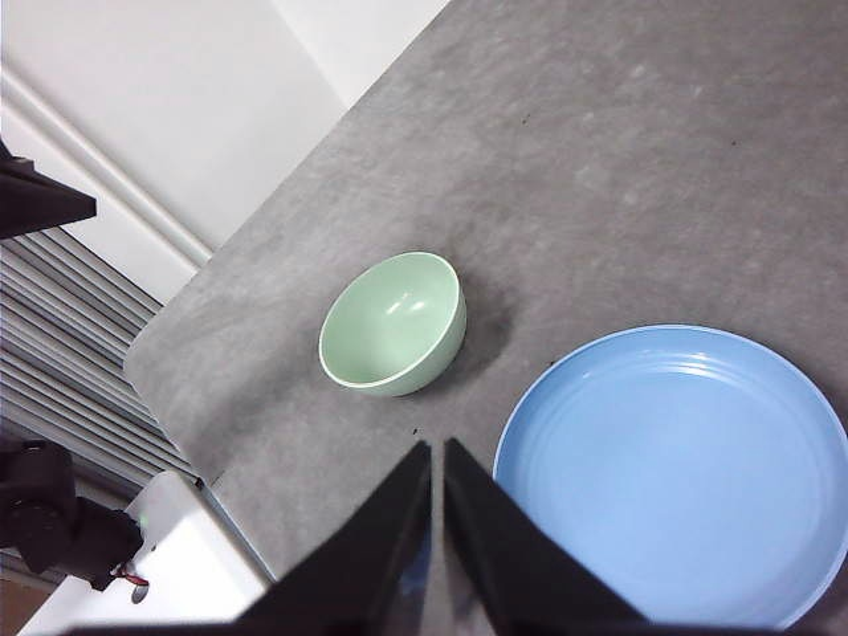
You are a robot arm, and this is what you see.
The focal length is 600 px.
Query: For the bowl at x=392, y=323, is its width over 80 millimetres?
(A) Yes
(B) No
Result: A
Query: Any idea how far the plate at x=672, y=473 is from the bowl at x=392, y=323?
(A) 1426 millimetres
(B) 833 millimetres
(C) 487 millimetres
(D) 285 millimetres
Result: D
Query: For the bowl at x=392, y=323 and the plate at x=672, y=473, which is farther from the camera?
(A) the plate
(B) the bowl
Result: B
